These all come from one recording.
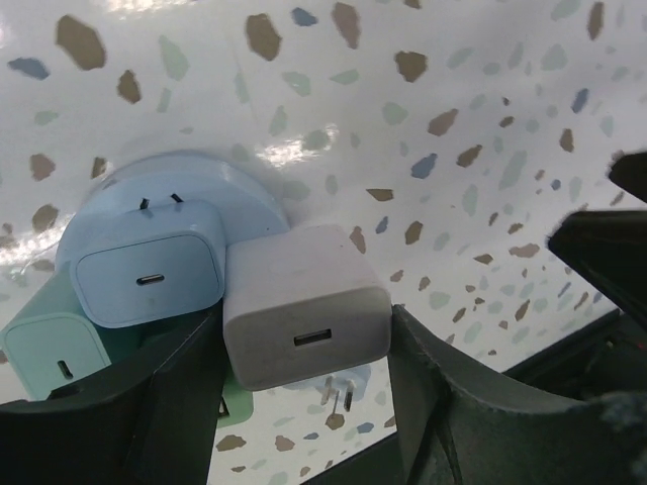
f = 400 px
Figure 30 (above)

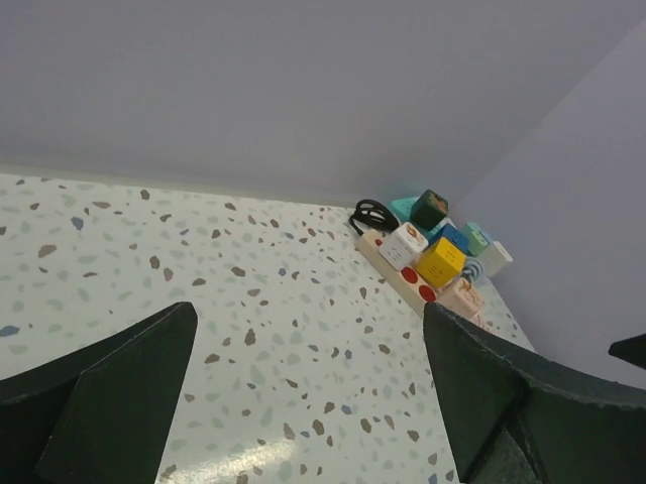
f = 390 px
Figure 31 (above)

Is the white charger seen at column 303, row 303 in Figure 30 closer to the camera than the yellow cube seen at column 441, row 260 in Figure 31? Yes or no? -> Yes.
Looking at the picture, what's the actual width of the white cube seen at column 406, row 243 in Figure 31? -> 7.4 cm.
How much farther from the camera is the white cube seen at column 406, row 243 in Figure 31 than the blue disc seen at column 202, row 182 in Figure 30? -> 51.7 cm.
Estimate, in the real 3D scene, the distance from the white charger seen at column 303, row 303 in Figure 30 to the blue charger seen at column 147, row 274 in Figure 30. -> 5.0 cm.
